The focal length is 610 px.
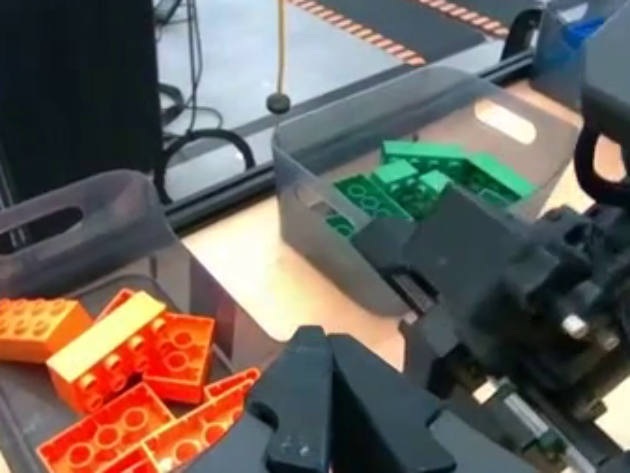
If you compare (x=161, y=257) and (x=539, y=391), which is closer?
(x=539, y=391)

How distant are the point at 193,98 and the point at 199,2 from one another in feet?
2.98

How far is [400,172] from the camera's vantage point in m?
0.46

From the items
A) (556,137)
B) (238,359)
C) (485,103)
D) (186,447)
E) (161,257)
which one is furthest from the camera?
(485,103)

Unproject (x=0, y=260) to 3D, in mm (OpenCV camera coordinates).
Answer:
(-186, 14, 343)

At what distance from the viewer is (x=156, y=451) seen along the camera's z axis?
10.60 inches

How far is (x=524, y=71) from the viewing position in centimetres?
66.2

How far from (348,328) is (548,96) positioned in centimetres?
39.3

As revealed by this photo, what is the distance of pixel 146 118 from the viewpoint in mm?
1642

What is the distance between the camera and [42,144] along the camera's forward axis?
1.39m

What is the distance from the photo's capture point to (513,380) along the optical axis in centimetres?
22.0

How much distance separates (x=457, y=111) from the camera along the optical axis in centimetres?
52.4

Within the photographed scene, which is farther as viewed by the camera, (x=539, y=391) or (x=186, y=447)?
(x=186, y=447)

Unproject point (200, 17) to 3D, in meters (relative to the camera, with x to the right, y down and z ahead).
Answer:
(-0.515, -0.975, 2.711)

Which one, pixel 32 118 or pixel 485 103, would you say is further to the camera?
pixel 32 118

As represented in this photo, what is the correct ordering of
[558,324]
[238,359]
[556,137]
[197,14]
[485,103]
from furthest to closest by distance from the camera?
1. [197,14]
2. [485,103]
3. [556,137]
4. [238,359]
5. [558,324]

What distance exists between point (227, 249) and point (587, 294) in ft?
0.95

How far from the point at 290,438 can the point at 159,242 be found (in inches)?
13.09

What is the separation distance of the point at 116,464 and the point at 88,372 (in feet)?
0.15

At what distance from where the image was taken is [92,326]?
304 millimetres

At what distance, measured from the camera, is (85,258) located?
0.39 metres

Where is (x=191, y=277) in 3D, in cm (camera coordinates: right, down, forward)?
(-7.5, 2.5, 35.9)

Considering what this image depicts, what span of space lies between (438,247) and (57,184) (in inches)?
57.00
